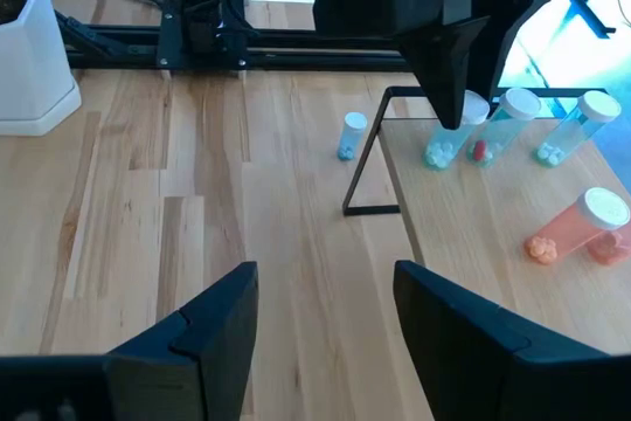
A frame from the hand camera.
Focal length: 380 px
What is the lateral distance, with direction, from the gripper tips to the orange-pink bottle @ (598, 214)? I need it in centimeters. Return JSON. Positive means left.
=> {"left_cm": -16.3}
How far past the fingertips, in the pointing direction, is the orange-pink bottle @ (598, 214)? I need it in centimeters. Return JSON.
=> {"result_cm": 10.6}
